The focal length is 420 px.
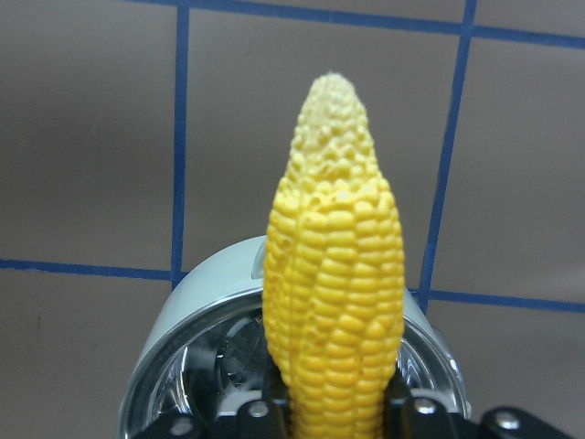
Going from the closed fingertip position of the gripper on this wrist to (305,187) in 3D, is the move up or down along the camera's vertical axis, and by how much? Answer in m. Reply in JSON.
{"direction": "up", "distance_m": 0.067}

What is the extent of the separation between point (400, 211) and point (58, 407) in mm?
390

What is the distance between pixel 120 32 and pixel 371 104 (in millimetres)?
220

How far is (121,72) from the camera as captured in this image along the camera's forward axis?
356 millimetres

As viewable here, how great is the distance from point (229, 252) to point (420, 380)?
17.2cm

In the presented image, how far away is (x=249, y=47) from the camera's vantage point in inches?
14.04

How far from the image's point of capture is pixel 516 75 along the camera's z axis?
0.372m

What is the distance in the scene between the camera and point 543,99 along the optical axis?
0.378 metres

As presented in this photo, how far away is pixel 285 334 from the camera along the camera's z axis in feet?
0.404

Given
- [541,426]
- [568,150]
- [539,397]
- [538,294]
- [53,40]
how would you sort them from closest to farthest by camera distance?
[541,426] → [53,40] → [568,150] → [538,294] → [539,397]

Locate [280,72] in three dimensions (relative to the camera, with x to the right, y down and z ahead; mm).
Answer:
(-14, -125, 362)

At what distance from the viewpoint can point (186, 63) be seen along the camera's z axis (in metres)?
0.357

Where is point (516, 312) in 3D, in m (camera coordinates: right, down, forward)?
(0.221, 0.094, 0.423)

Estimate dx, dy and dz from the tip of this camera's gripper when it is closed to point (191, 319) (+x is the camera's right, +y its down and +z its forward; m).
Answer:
(-0.078, 0.005, 0.106)

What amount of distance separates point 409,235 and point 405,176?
0.056 meters

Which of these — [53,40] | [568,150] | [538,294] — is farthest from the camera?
[538,294]

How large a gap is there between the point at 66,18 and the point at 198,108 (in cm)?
12.6

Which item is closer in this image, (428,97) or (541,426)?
(541,426)

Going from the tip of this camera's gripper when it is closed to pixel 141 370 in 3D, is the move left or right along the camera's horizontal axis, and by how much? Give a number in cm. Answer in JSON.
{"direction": "left", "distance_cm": 11.2}

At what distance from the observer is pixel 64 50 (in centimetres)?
35.0

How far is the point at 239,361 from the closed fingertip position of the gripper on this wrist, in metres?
0.239

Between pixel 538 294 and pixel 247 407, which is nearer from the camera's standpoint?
pixel 247 407

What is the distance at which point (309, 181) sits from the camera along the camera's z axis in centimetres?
11.5

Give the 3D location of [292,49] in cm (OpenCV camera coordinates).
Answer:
(-0.3, -14.3, 35.9)

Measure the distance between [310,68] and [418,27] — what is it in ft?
0.321

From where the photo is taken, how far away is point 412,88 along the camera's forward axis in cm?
37.1

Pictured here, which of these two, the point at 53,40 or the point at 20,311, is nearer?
the point at 53,40
